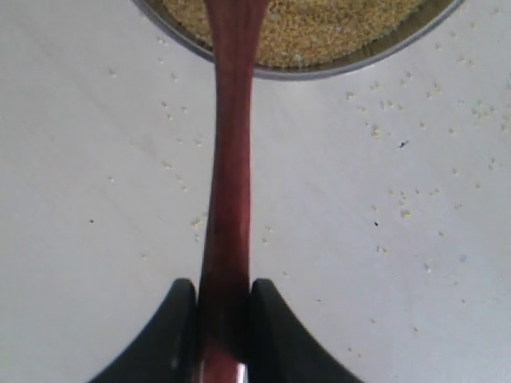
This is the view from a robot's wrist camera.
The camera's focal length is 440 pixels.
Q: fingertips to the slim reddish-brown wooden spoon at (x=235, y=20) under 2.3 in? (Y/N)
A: N
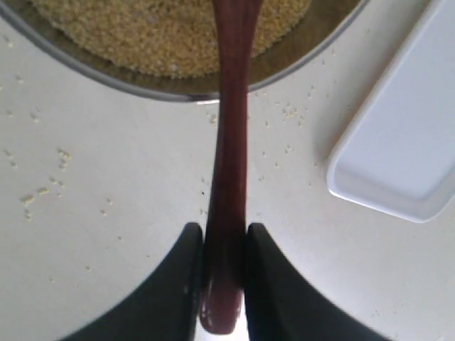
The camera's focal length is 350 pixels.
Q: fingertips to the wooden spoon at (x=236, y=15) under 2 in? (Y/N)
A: N
